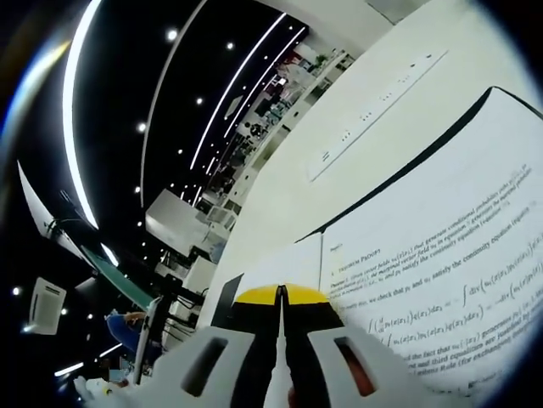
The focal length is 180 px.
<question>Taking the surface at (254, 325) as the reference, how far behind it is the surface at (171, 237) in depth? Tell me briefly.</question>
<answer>Roughly 3740 millimeters.</answer>
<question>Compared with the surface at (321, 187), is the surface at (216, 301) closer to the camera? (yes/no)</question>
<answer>no</answer>
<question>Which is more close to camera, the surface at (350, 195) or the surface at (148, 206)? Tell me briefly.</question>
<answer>That would be the surface at (350, 195).</answer>
